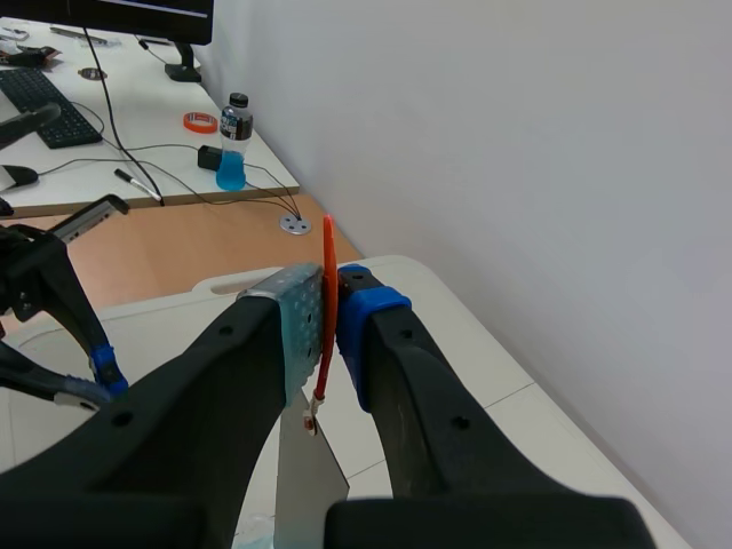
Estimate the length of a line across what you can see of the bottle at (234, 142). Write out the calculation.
Actual size ≈ 22.8 cm
Endpoints: (231, 190), (238, 93)
Apparent size = √((238 - 231)² + (190 - 93)²) = 97 px
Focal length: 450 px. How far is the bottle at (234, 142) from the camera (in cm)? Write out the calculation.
Distance from the camera = focal length × actual size / apparent size = 450 × 22.8 / 97 = 105.8 cm
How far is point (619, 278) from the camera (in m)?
0.58
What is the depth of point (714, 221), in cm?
48.6
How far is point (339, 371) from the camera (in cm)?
49.8
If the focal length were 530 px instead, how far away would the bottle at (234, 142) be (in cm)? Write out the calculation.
Distance from the camera = focal length × actual size / apparent size = 530 × 22.8 / 97 = 124.6 cm
